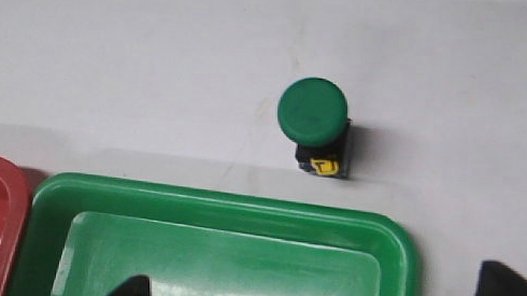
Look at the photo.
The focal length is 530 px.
Tell me the width of the green button at column 311, row 111 in the real world.
1) 3.7cm
2) 1.3cm
3) 1.8cm
4) 2.6cm
1)
Could you estimate how far the green button at column 311, row 111 is from the camera?
1) 28.0cm
2) 56.0cm
1)
